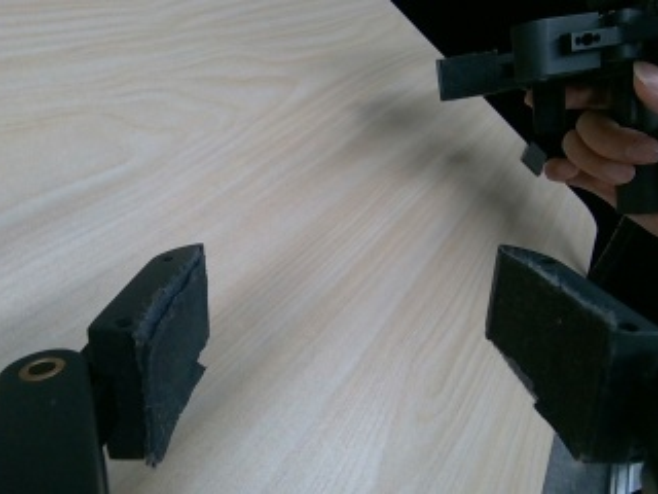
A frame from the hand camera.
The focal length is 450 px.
From the viewpoint of this photo, the spot at (313,433) is 160 millimetres away.
The additional distance from the camera to the spot at (650,25), beyond the spot at (95,239), is 41 millimetres.
Ranking the spot at (317,307) and the spot at (399,91) by depth, the farther comes out as the spot at (399,91).
In this image, the depth of the spot at (362,435) is roughly 171 millimetres.
The spot at (529,184) lies at roughly 371 millimetres from the camera.
